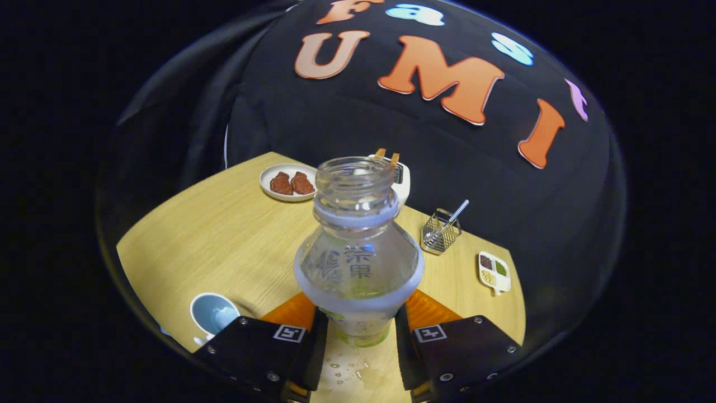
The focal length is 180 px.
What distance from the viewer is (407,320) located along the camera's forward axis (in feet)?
0.276

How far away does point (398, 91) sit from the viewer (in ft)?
1.420

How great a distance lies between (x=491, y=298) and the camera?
34.8 centimetres

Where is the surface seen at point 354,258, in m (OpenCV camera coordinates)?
(-0.004, 0.025, 0.076)

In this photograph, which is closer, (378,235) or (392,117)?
(378,235)

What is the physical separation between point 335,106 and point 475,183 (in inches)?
21.36

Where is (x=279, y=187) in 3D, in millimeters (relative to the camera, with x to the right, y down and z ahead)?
(-231, -66, 470)

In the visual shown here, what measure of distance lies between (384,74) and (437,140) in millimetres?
291

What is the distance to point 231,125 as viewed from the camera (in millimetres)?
684

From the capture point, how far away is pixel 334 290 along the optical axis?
2.96 inches

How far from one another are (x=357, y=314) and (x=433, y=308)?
53 mm

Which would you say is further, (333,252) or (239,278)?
(239,278)

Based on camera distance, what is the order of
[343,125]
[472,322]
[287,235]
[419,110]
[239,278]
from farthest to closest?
[343,125] → [419,110] → [287,235] → [239,278] → [472,322]

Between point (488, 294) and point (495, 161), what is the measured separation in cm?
44.8

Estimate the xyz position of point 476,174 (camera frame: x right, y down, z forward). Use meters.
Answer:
(0.355, -0.123, 0.487)

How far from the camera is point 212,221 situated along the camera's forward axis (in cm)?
31.4

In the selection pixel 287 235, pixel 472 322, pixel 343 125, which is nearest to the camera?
pixel 472 322

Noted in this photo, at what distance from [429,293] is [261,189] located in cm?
52.4

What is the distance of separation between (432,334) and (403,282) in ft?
0.119

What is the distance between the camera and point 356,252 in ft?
0.248

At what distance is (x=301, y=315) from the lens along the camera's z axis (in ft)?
0.289

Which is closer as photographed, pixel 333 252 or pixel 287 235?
pixel 333 252

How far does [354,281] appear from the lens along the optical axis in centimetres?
7.5
